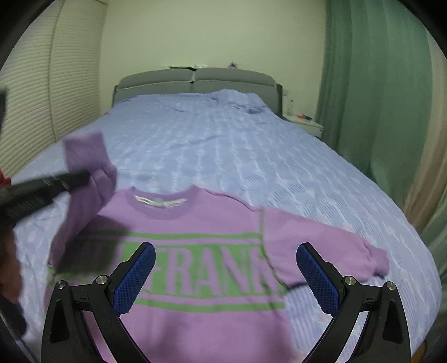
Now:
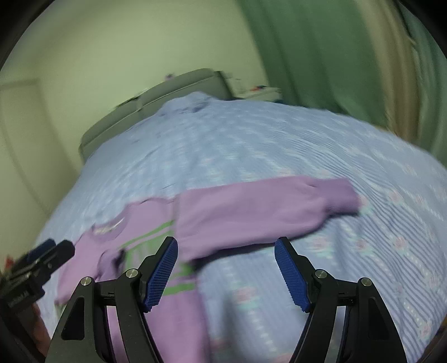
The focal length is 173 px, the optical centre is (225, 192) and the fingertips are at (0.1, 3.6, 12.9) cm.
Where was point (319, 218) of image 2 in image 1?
[370, 273]
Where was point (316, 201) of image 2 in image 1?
[372, 262]
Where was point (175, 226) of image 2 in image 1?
[264, 241]
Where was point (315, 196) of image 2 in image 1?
[369, 257]
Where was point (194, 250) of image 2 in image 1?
[289, 272]
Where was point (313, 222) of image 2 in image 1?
[366, 275]
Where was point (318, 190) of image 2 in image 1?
[370, 253]
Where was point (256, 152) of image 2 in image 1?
[329, 198]
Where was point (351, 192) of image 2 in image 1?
[387, 262]
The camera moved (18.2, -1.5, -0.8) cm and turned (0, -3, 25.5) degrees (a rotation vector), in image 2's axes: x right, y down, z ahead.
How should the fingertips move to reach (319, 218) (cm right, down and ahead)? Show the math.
Same point in image 1: (370, 273)
Lens distortion: too large to triangulate
Estimated depth ≈ 18.7 cm
Right of the camera ≈ 11.5 cm
Down from the camera ≈ 3.1 cm
Offset = (right, down, depth) - fingertips = (11.5, 3.1, 18.7) - (0.1, 3.6, 12.9) = (11.4, -0.5, 5.8) cm
If I closed now, would that point be between the fingertips? no
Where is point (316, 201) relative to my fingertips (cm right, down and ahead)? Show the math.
Same point in image 1: (372, 262)
Lens distortion: too large to triangulate
Estimated depth ≈ 20.1 cm
Right of the camera ≈ 11.8 cm
Down from the camera ≈ 1.1 cm
Offset = (right, down, depth) - fingertips = (11.8, 1.1, 20.1) - (0.1, 3.6, 12.9) = (11.7, -2.5, 7.2) cm
If I closed now, would that point be between the fingertips? no
